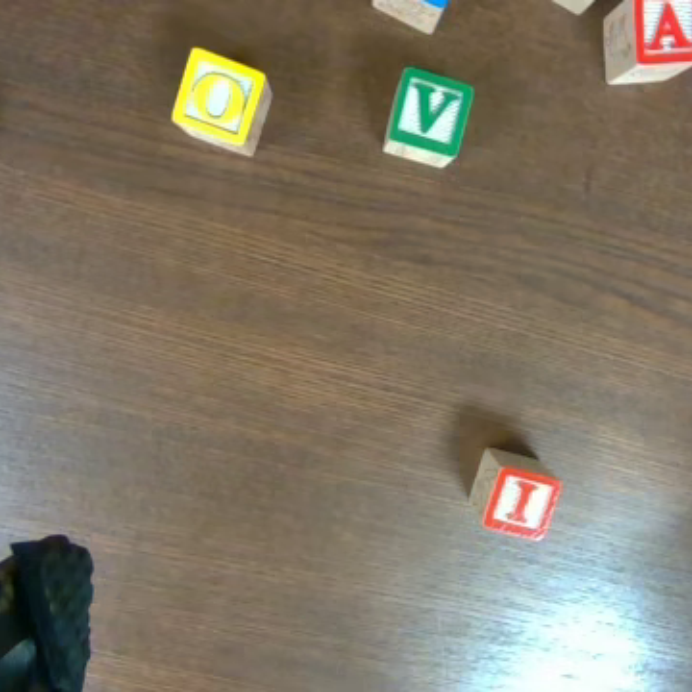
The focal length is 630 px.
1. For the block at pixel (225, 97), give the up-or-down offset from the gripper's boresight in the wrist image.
up 5.3 centimeters
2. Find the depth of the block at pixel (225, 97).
approx. 24.8 centimeters
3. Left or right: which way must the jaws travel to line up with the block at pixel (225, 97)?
left
